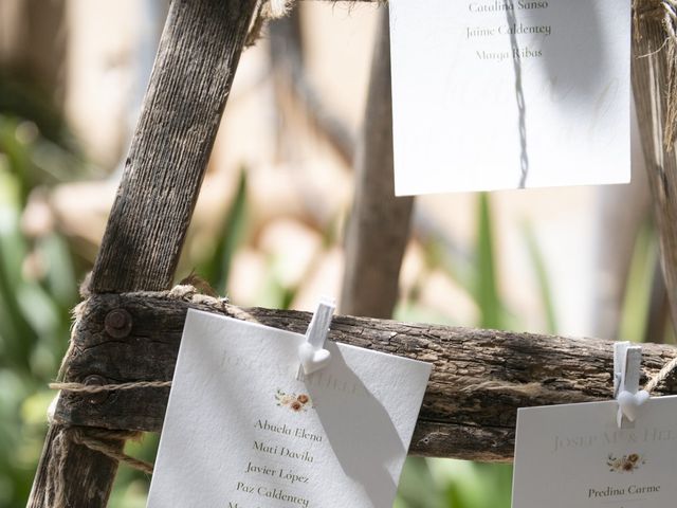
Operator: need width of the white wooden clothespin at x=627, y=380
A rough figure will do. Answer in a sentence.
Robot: For the white wooden clothespin at x=627, y=380, the width is 11mm.
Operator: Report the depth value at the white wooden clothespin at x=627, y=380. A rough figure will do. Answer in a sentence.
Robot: The white wooden clothespin at x=627, y=380 appears at a camera distance of 527mm.
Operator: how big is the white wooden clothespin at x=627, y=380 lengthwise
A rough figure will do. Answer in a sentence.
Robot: The length of the white wooden clothespin at x=627, y=380 is about 34mm.
